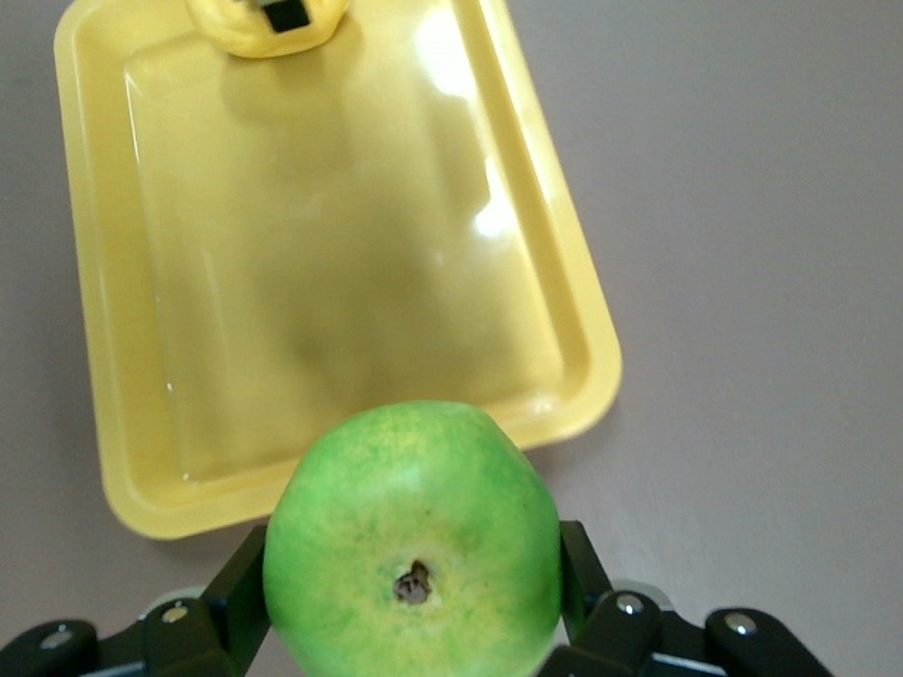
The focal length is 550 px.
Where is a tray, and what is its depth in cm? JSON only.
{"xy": [326, 254], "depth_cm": 31.0}
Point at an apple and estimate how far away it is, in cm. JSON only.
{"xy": [412, 557], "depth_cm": 11.4}
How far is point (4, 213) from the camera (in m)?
0.35
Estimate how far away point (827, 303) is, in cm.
27.6
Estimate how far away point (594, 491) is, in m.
0.27
